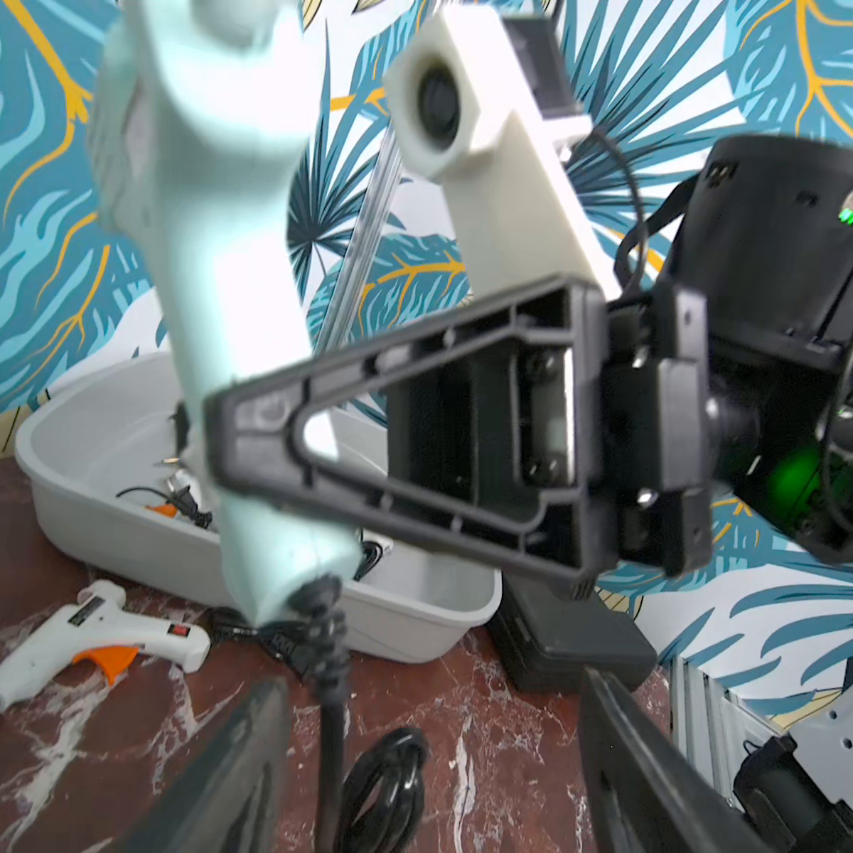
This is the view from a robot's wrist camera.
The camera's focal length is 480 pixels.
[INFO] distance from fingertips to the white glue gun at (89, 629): 0.37 metres.
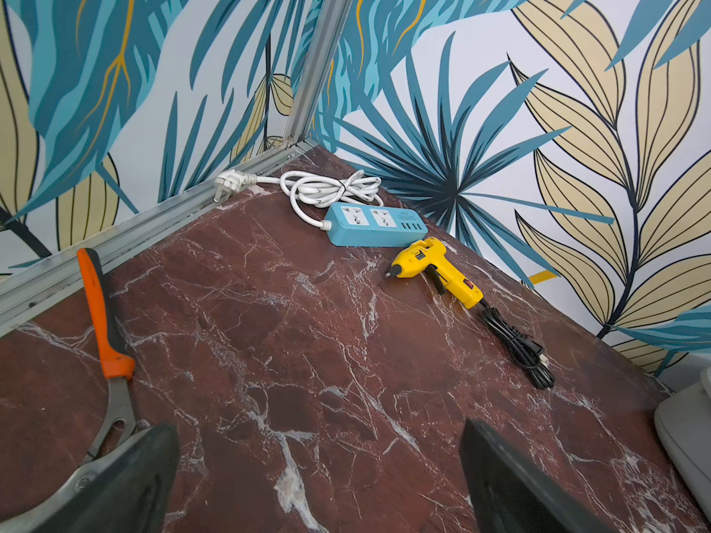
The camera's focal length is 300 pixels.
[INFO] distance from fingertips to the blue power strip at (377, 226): 0.34 metres.
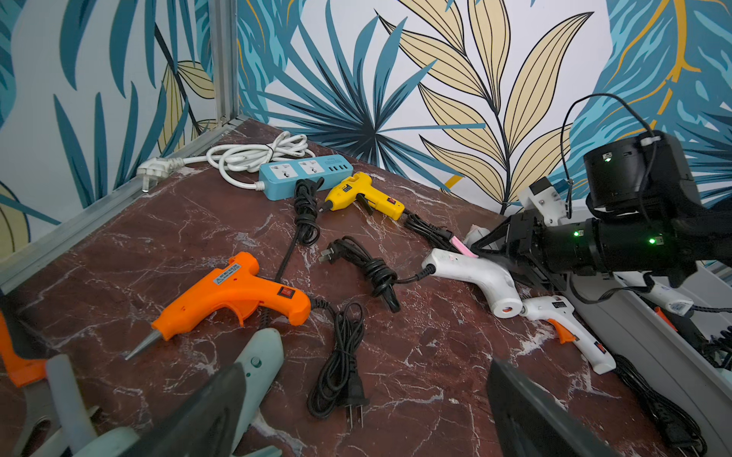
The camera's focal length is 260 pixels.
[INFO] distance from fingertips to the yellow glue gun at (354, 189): 0.36 metres.
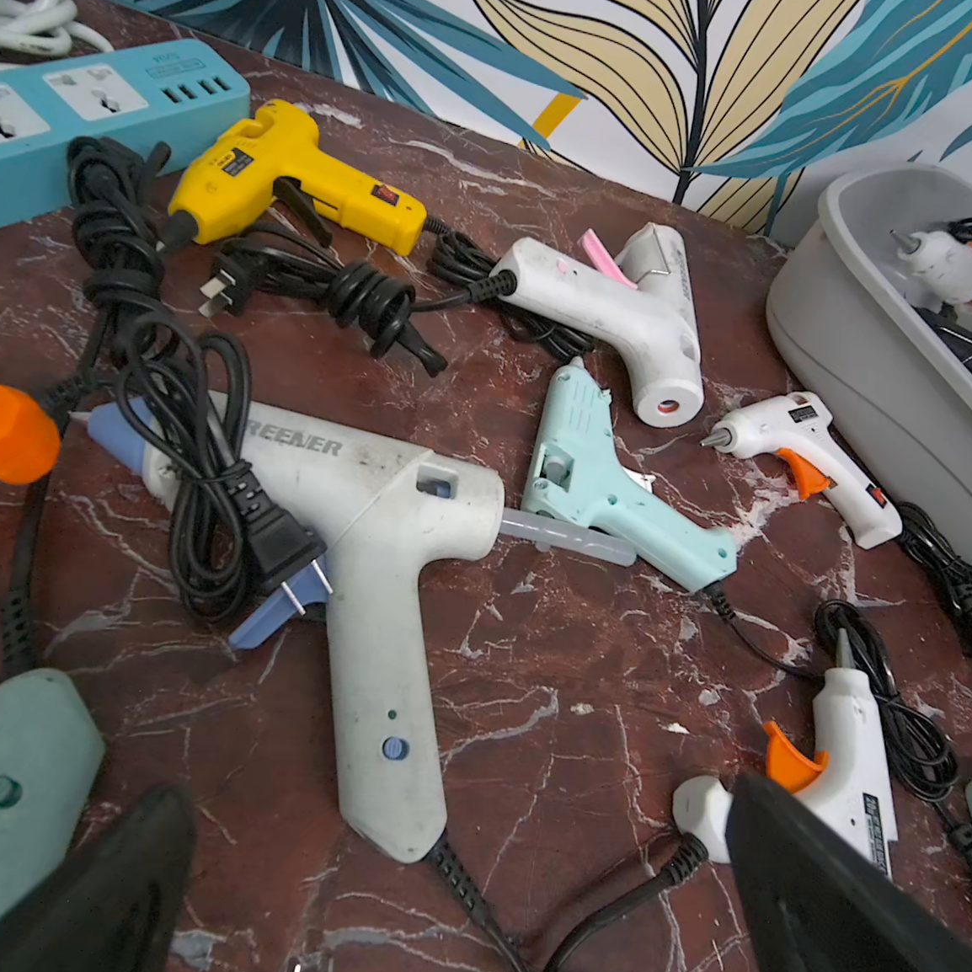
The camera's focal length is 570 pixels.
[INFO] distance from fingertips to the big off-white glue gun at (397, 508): 0.14 metres.
